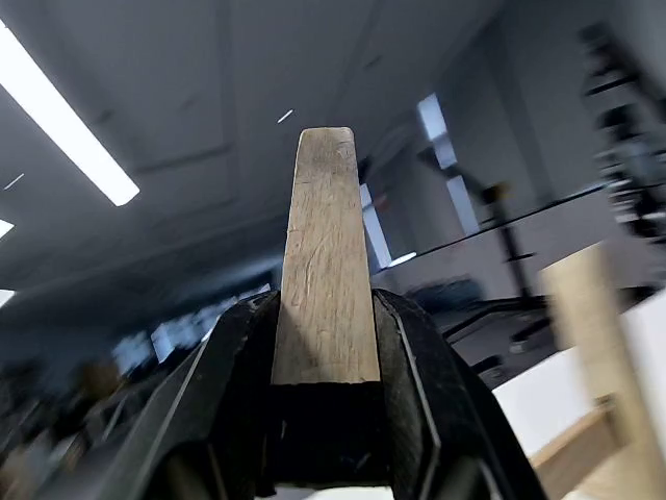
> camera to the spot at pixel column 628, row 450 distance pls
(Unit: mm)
roughly 192mm
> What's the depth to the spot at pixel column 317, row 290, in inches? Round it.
roughly 4in
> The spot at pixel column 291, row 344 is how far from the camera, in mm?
roughly 82mm
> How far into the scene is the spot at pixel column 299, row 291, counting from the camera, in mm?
roughly 93mm
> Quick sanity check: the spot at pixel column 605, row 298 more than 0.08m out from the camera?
yes
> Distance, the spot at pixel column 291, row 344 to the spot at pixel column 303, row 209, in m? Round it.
roughly 0.06m
